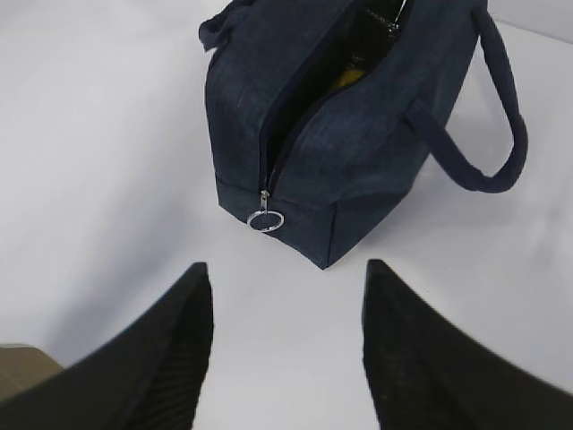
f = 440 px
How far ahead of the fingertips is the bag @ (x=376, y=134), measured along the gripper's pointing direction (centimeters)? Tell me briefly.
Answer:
15.9cm or so.
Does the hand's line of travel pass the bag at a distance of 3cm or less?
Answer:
No
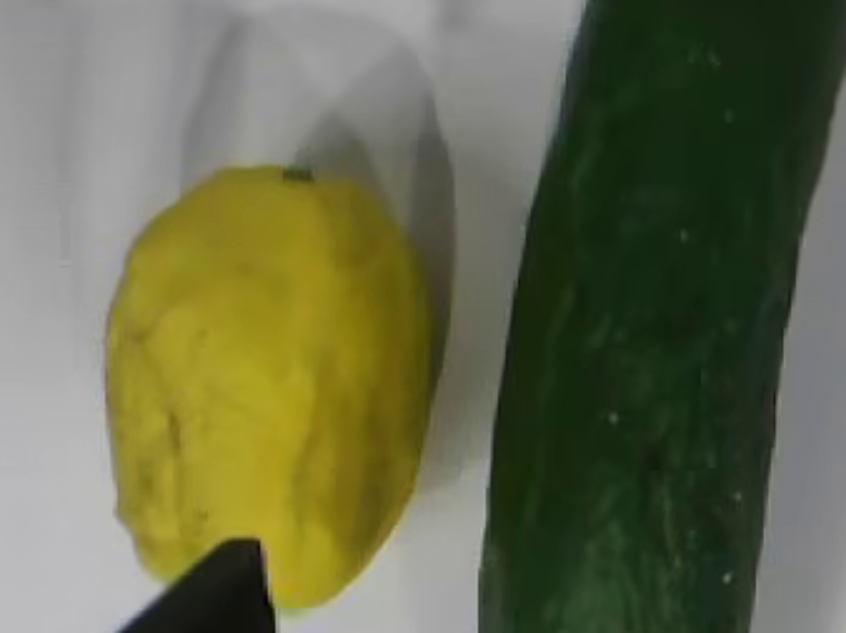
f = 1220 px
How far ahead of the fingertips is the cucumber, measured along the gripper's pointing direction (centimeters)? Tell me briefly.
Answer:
4.3cm or so.
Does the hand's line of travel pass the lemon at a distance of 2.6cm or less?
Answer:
No
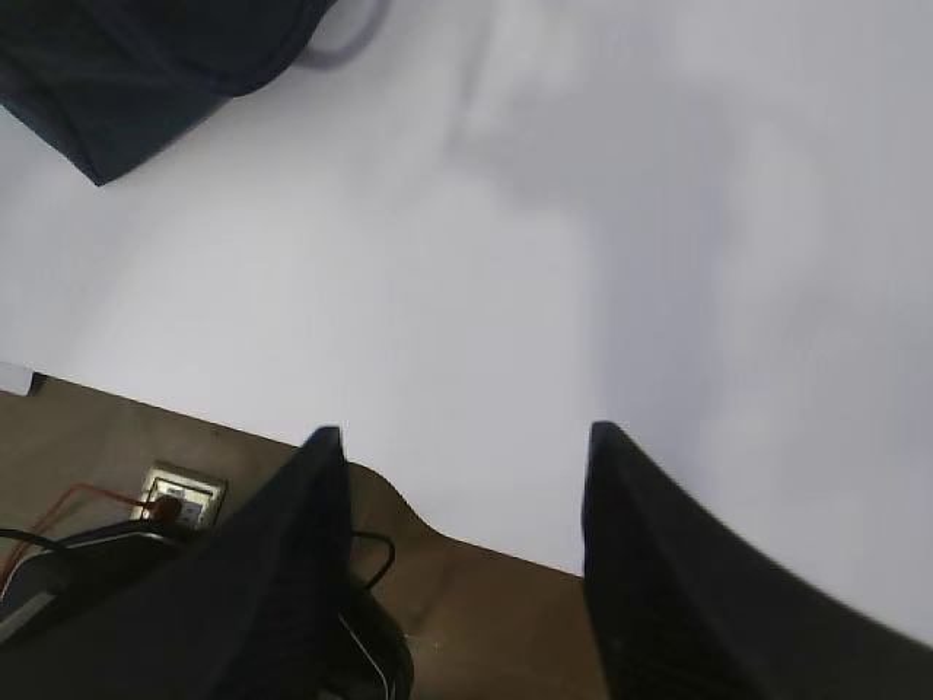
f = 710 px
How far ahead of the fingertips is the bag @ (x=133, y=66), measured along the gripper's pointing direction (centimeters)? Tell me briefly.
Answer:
32.8cm or so.
